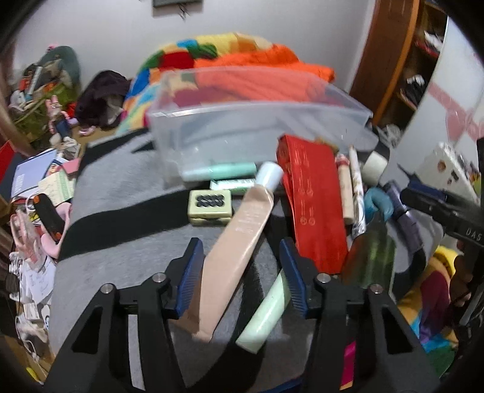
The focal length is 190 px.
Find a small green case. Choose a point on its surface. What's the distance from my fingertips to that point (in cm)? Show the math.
Where the fingertips would meet: at (242, 243), depth ≈ 13.1 cm
Small green case: at (210, 204), depth ≈ 14.6 cm
Ahead = object depth − fingertip depth = 14.6 − 13.1 = 1.5 cm
Right of the fingertips ≈ -2.5 cm
Down from the fingertips ≈ -2.8 cm
Total distance = √(ahead² + right² + down²) = √(1.5² + (-2.5)² + (-2.8)²) = 4.0 cm
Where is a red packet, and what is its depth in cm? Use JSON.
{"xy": [311, 193], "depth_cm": 14.4}
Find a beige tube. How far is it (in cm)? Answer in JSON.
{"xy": [238, 241], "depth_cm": 12.5}
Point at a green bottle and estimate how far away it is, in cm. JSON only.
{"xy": [372, 257], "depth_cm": 9.6}
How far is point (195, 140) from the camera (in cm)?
15.8
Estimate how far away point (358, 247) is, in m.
0.111
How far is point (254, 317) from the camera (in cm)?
9.5
